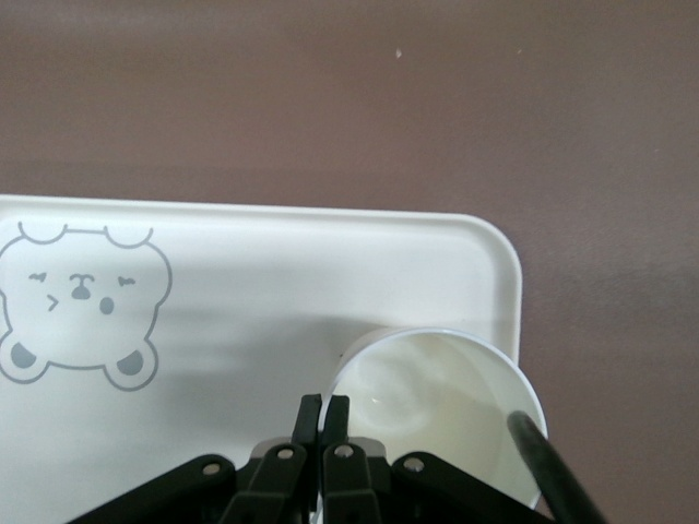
<question>Farther one, point (104, 161) or point (506, 427)? Return JSON.</question>
<answer>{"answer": "point (104, 161)"}</answer>
<question>How far off is point (263, 366) from whoever took this picture in inches? Return JSON.</question>
<answer>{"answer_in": 8.8}</answer>
<question>what depth is point (363, 259) at
Use inches. Return JSON.</question>
<answer>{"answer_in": 8.8}</answer>
<question>How far into the scene is point (656, 366), counting from the camera in inches? Return JSON.</question>
<answer>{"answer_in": 8.6}</answer>
<question>Taking depth into account, what's the distance between point (35, 142) and point (506, 427) in inches? Return JSON.</question>
<answer>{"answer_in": 11.3}</answer>
<question>Tell me the distance from the viewpoint to point (200, 198). Use inches. Return JSON.</question>
<answer>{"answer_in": 9.2}</answer>
<question>If I'm looking through this camera, how far away is point (35, 142) in inches? Return JSON.</question>
<answer>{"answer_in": 9.4}</answer>
